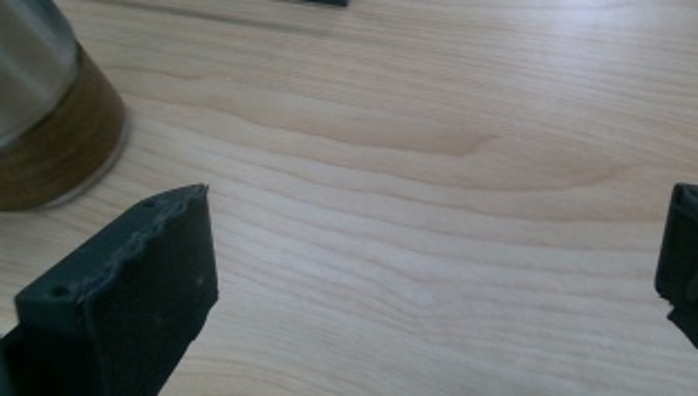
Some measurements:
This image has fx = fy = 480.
the point at column 347, row 354 vs the point at column 43, row 234 farther:
the point at column 43, row 234
distance from camera to the point at column 314, row 110:
20.9 centimeters
camera depth of the point at column 456, row 274:
16.3 centimeters
measured depth of the point at column 110, row 3:
26.7 centimeters
